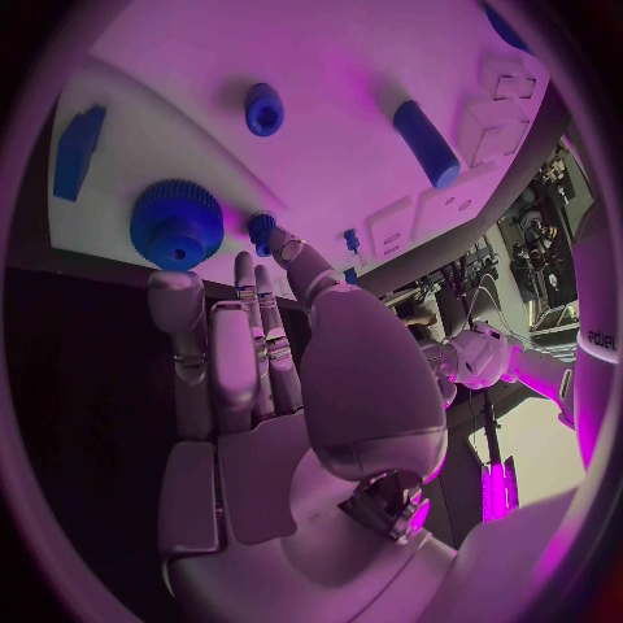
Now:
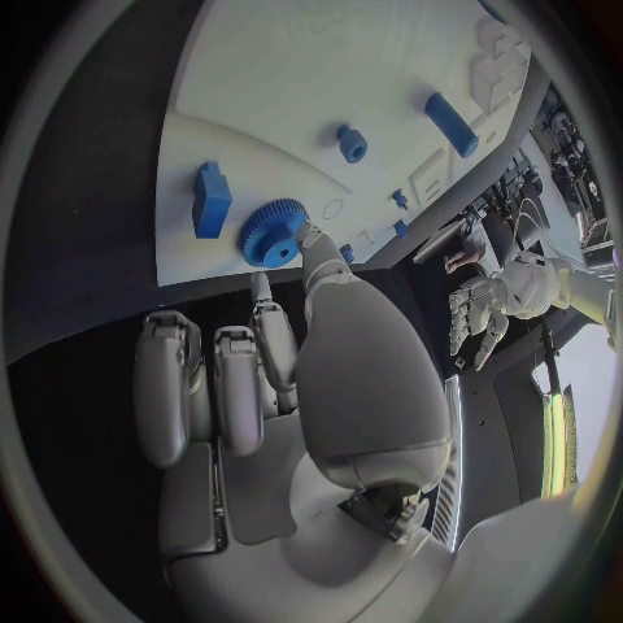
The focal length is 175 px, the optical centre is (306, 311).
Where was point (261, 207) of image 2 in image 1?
[157, 183]
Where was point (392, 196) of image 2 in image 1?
[343, 235]
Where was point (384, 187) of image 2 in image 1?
[334, 219]
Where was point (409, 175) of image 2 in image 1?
[366, 217]
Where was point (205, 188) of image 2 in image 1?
moved
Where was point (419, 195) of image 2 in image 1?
[376, 245]
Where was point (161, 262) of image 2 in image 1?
[54, 218]
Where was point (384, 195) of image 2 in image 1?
[334, 230]
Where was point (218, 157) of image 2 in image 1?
[108, 102]
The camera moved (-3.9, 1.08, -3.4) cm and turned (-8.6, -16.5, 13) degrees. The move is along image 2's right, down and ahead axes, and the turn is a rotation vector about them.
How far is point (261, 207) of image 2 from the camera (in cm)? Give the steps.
In image 1: (157, 183)
Lens distortion: too large to triangulate
Estimated depth: about 11.3 cm
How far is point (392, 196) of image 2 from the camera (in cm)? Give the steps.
In image 1: (343, 235)
Lens distortion: too large to triangulate
Estimated depth: about 18.5 cm
